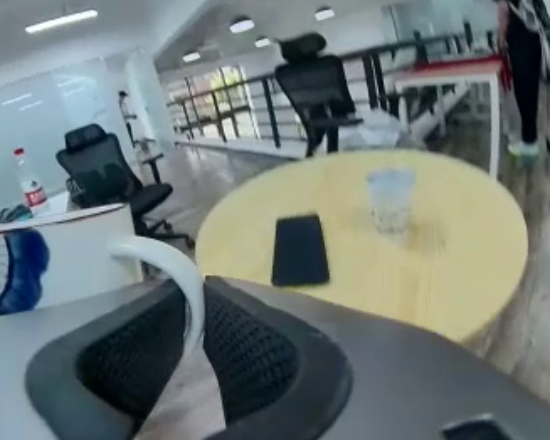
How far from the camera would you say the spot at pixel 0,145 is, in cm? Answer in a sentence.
Relative to the camera, the spot at pixel 0,145 sits at a depth of 283.5 centimeters.
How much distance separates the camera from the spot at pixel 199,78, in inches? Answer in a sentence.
In camera coordinates, the spot at pixel 199,78 has a depth of 178.0 inches.
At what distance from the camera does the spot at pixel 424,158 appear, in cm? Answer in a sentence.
Measured from the camera, the spot at pixel 424,158 is 60.7 centimeters away.
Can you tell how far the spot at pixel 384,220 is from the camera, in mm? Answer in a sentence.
Seen from the camera, the spot at pixel 384,220 lies at a depth of 393 millimeters.
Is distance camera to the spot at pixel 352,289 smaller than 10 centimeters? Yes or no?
No.
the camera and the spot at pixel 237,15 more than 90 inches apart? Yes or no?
Yes.
